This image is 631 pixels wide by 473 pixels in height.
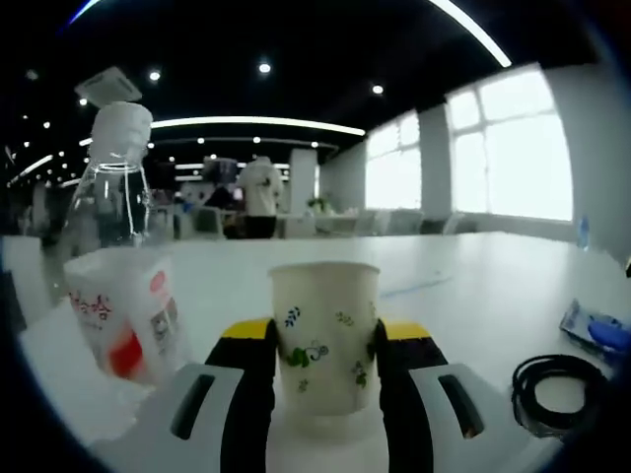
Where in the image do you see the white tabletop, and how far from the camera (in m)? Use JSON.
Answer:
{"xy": [473, 286], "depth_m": 0.310}

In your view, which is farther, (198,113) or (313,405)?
(198,113)

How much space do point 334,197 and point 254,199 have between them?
3.871 m

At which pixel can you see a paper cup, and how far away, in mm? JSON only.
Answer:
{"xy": [325, 335], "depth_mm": 85}

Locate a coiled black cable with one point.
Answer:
(557,389)

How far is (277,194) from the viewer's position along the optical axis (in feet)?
8.280

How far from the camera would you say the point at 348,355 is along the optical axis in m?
0.081

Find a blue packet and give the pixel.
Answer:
[596, 330]

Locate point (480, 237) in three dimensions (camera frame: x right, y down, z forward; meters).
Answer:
(0.958, 0.040, 1.022)

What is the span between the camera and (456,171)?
2381mm

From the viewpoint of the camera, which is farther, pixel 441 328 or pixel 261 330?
pixel 441 328

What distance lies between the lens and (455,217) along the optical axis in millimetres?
1217

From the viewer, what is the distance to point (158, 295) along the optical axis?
0.062 m

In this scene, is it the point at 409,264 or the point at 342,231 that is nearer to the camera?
the point at 409,264

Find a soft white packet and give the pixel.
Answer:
(123, 316)

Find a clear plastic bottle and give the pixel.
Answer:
(116, 198)

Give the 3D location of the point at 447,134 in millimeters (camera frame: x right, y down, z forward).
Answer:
(1741, -1373, 2363)

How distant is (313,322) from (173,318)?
65mm

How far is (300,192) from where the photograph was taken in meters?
5.508

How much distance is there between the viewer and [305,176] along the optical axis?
554.0cm

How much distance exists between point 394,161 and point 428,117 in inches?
45.13

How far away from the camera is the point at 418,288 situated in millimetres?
325

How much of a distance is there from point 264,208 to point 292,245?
71.06 inches
